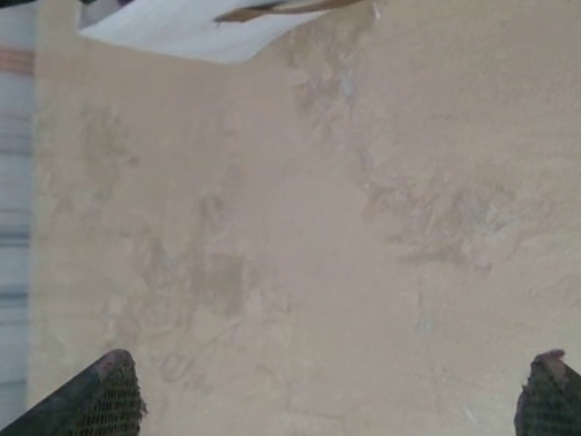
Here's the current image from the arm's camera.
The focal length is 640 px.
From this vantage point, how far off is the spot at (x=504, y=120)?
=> 0.265 m
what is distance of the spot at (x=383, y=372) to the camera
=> 0.318 m
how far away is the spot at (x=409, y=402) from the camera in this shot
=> 0.306 m
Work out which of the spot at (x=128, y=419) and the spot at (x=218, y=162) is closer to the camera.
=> the spot at (x=128, y=419)
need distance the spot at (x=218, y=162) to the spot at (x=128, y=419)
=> 0.349 m
